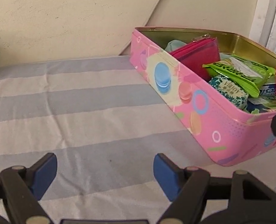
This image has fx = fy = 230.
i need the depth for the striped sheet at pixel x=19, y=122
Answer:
roughly 9.5 inches
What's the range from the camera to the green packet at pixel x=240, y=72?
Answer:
roughly 11.4 inches
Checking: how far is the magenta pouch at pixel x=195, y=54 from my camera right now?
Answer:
roughly 12.4 inches
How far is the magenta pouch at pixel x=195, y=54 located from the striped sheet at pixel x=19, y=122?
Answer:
roughly 10.1 inches
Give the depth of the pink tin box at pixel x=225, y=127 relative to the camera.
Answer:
roughly 8.6 inches
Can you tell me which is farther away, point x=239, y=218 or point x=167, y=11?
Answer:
point x=167, y=11
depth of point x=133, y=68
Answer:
roughly 16.1 inches
